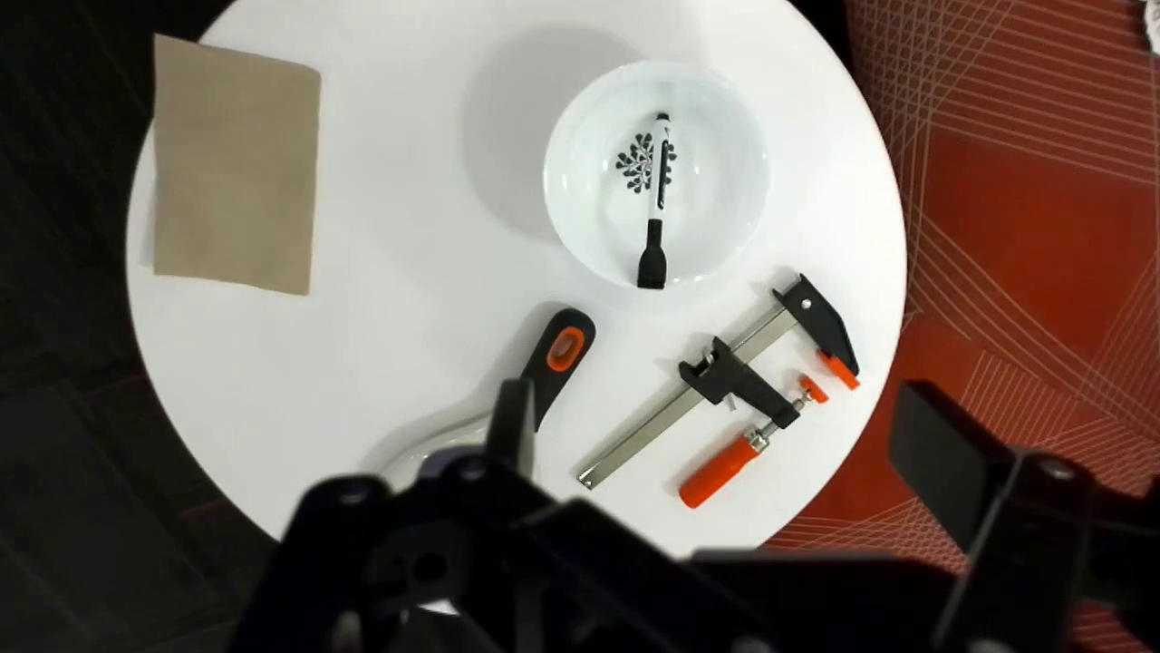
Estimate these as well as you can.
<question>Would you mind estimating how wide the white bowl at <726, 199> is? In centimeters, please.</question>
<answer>14.9 cm.</answer>
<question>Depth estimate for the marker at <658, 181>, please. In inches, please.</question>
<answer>18.8 in.</answer>
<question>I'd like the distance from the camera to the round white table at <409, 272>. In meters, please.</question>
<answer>0.500 m.</answer>
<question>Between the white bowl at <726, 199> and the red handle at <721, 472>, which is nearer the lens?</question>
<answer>The white bowl.</answer>
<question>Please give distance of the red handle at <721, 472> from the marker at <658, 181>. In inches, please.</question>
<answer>10.3 in.</answer>
